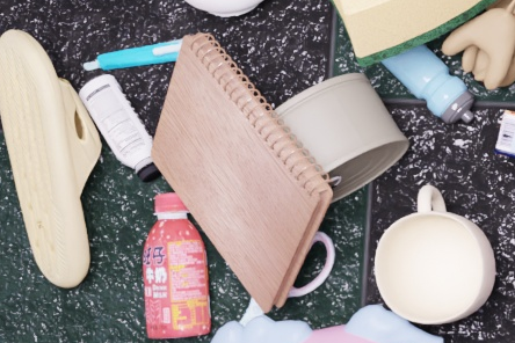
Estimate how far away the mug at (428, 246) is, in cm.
93.7
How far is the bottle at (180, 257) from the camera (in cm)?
102.9
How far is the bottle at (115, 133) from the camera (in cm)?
106.6
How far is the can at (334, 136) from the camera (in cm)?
96.0
